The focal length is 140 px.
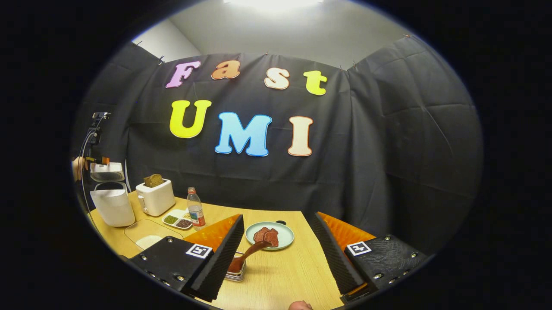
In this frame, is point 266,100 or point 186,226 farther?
point 266,100

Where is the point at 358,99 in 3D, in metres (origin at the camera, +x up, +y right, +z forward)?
(0.484, 0.597, 0.807)

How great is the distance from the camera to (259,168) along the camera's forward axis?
0.85 meters

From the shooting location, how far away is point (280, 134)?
858 mm

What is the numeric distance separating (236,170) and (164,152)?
601 mm

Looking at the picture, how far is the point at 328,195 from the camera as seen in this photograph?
0.84 m

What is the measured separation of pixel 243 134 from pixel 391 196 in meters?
0.95

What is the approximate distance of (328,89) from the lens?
88.3 cm

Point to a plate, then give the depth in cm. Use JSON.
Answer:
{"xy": [286, 236], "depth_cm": 47.9}

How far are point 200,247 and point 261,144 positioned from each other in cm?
80.3

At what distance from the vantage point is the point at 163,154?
76.6 centimetres

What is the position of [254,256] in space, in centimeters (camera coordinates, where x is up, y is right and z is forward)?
(-38.3, -7.8, 35.0)

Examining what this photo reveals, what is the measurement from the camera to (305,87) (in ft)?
2.86

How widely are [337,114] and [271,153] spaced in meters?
0.57

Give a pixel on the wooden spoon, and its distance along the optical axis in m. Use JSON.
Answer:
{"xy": [248, 254], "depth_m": 0.245}

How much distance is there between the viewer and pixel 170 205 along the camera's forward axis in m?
0.54

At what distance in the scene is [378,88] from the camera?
615mm

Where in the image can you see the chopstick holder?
(238, 275)

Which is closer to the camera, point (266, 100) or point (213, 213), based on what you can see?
point (213, 213)

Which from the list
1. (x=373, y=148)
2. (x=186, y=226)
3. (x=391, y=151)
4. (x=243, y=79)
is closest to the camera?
(x=186, y=226)
